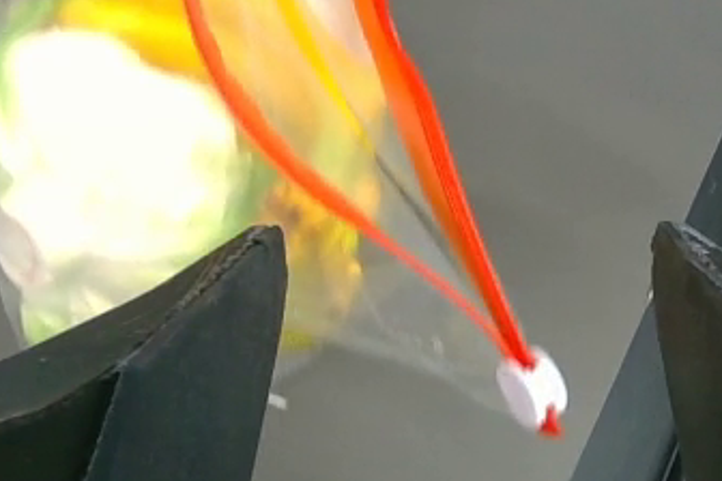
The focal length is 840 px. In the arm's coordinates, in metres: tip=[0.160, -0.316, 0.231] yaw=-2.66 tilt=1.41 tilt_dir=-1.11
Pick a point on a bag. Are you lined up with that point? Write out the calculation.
Bag: at (188, 82)
Spot straight below the gripper: (390, 459)
Offset right in the picture ≈ -0.082 m
Offset up in the picture ≈ 0.104 m
Picture right, in the arm's axes = (cos(yaw), sin(yaw)) = (cos(-2.66), sin(-2.66)) = (-0.886, -0.463)
Picture up, in the arm's axes = (-sin(yaw), cos(yaw)) = (0.463, -0.886)
Move = offset right × picture right + offset up × picture up = -0.082 × (-0.886, -0.463) + 0.104 × (0.463, -0.886) = (0.121, -0.054) m
Goal = tip + move = (0.160, -0.316) + (0.121, -0.054) = (0.281, -0.370) m
Length of the move = √(0.121² + (-0.054)²) = 0.133 m
Lined up (within 0.02 m)? 0.133 ≥ 0.02, so no
